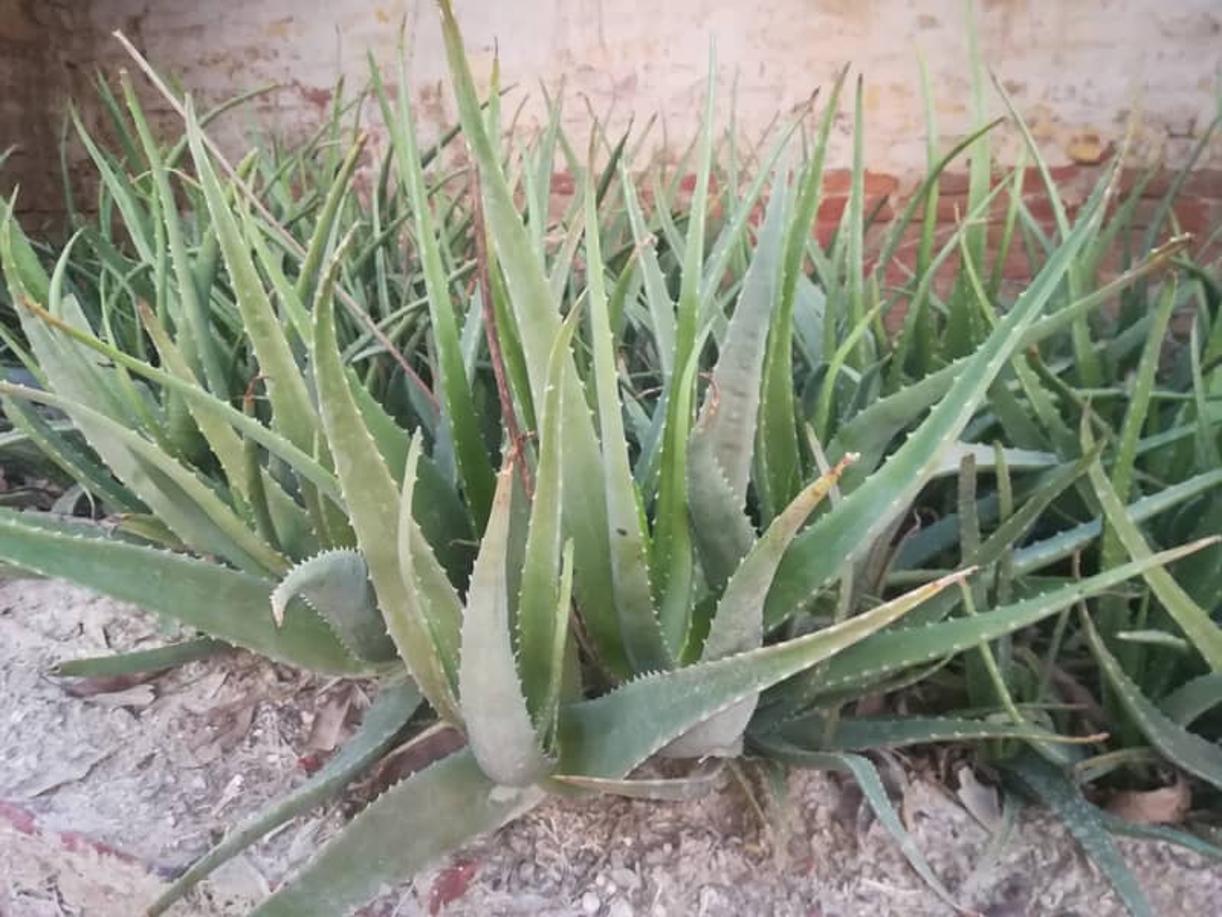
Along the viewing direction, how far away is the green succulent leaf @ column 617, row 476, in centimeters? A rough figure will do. 97cm
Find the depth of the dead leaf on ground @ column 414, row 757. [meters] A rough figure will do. 1.12m
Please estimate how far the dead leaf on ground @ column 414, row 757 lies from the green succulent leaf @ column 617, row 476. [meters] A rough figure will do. 0.32m
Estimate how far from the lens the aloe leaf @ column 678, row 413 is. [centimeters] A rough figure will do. 99cm
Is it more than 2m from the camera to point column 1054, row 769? No
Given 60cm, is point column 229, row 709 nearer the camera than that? No
